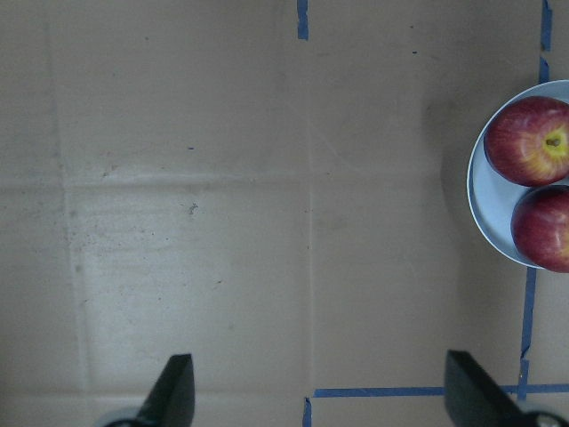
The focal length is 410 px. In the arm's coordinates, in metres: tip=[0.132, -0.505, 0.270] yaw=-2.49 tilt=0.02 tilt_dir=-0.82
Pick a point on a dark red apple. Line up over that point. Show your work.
Dark red apple: pixel (526, 140)
Where the gripper would land: (300, 249)
Offset right in the image ≈ 0.186 m
Offset up in the image ≈ 0.101 m
Image right, in the arm's axes = (cos(yaw), sin(yaw)) = (cos(-2.49), sin(-2.49)) = (-0.795, -0.606)
Image up, in the arm's axes = (-sin(yaw), cos(yaw)) = (0.606, -0.795)
Move = offset right × image right + offset up × image up = 0.186 × (-0.795, -0.606) + 0.101 × (0.606, -0.795) = (-0.087, -0.193) m
Target = tip + move = (0.132, -0.505) + (-0.087, -0.193) = (0.045, -0.698) m
Distance to move = √((-0.087)² + (-0.193)²) = 0.212 m
Lined up already (within 0.02 m)? 0.212 ≥ 0.02, so no
